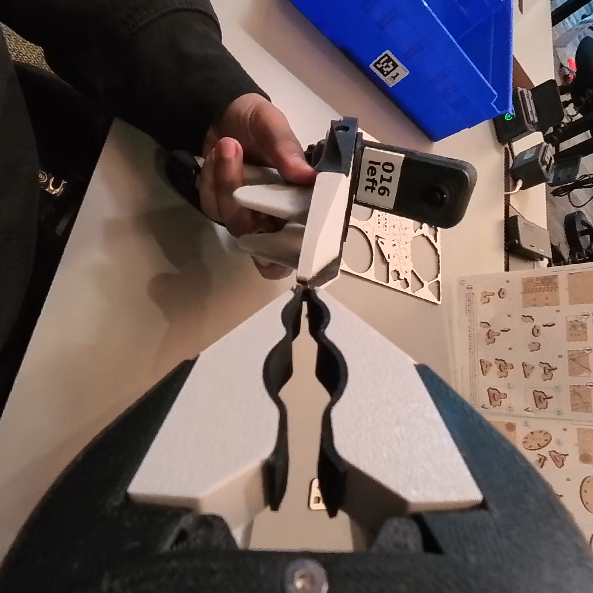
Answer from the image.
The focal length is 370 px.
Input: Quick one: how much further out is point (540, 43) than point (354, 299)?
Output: 46.3 cm
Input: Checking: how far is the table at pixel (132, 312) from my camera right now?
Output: 26.2 cm
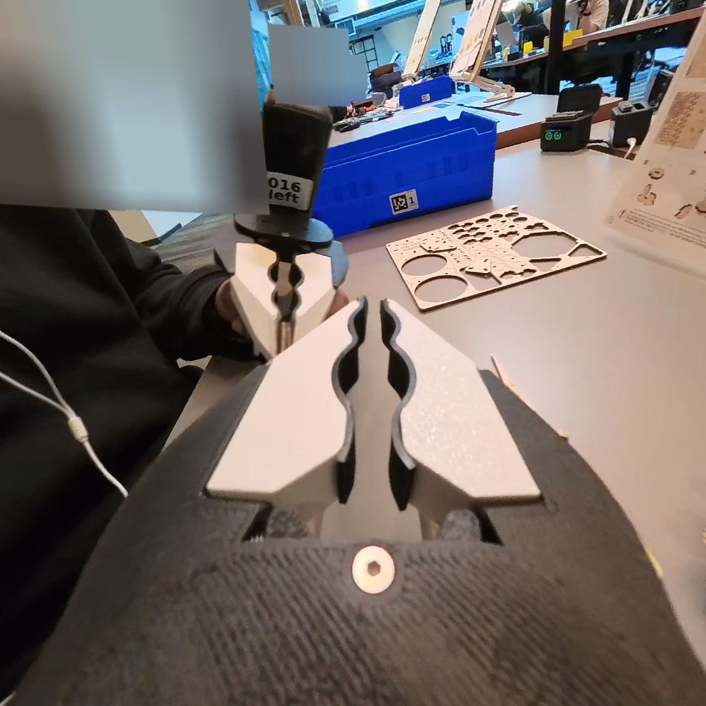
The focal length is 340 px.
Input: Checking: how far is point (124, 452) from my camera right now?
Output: 28.0 cm
